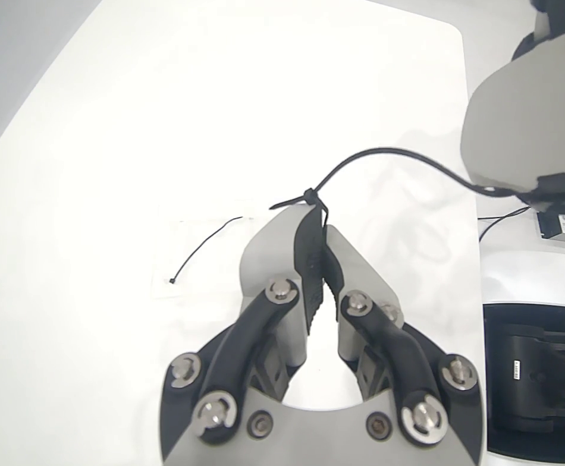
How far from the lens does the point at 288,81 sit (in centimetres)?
39.6

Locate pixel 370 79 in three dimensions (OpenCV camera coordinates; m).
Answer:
(0.131, -0.229, 0.404)

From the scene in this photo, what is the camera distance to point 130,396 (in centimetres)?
26.5

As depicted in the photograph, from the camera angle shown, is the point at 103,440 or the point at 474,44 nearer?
the point at 103,440

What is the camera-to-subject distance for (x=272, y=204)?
0.332m

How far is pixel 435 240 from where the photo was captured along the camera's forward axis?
1.056 feet

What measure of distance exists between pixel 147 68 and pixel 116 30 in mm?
91

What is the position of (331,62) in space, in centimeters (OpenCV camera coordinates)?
(7.2, -25.7, 41.2)

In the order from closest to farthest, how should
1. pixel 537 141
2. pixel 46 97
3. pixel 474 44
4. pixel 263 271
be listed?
pixel 537 141
pixel 263 271
pixel 46 97
pixel 474 44

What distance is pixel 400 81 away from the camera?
0.406 m

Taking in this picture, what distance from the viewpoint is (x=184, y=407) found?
7.2cm

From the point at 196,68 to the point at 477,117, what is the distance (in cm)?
41.0

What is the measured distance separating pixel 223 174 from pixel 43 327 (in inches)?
9.03

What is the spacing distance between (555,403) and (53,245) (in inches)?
37.13

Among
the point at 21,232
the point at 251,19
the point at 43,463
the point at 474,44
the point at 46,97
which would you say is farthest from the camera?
the point at 474,44

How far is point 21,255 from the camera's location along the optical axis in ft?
0.989

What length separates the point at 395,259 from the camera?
1.026 feet

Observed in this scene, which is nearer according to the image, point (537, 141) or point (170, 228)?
point (537, 141)

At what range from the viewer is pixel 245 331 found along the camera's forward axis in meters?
0.083

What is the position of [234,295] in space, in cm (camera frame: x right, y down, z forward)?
(-4.9, 6.3, 29.7)

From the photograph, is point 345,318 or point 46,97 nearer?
point 345,318

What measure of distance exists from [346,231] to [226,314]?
156 millimetres

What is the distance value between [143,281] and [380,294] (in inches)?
10.60
